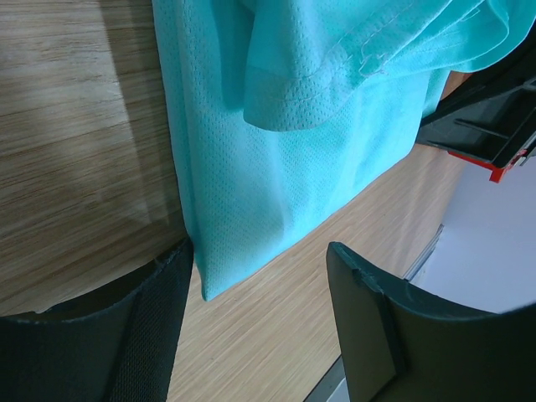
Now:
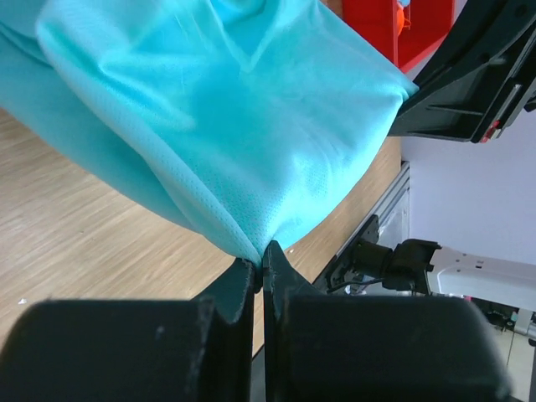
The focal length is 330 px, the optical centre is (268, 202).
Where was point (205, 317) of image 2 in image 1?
on the gripper
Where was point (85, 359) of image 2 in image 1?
on the gripper
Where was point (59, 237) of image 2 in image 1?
[193, 369]
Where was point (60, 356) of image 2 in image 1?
on the gripper
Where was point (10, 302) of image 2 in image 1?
out of view
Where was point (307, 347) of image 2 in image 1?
on the gripper
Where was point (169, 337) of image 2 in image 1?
on the gripper
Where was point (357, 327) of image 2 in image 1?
on the gripper
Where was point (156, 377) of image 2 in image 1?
on the gripper
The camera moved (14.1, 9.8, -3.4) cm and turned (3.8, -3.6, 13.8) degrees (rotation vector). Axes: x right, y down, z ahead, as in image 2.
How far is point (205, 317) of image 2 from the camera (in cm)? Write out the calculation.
Match in image 1: it moves with the camera, so can't triangulate
Depth: about 3.3 cm
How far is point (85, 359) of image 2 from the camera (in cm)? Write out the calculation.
Match in image 1: it moves with the camera, so can't triangulate
Depth: about 3.0 cm
